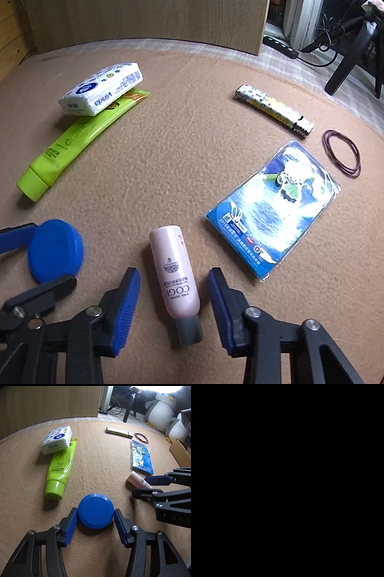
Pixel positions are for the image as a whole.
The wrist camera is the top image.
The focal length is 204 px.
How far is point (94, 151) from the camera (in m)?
0.169
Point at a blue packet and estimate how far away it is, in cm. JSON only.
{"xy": [274, 209], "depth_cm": 12.9}
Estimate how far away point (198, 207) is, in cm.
14.2
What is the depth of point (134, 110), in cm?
18.0
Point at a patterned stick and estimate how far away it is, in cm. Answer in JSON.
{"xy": [272, 111], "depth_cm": 15.5}
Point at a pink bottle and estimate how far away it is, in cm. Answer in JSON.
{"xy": [175, 272], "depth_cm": 11.2}
